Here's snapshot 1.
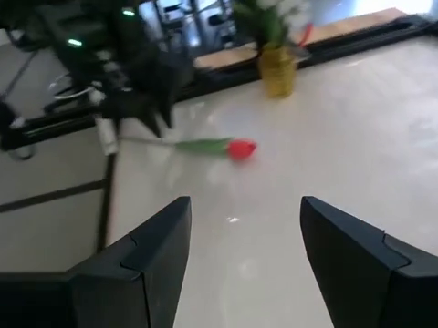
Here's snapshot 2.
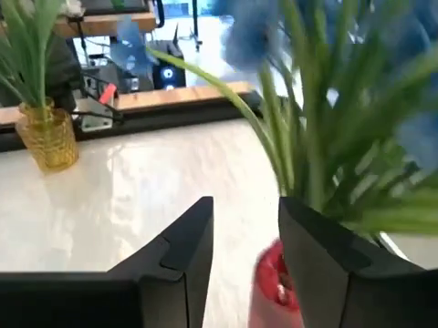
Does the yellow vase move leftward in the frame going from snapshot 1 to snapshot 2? yes
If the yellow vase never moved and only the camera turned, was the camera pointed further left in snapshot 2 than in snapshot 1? no
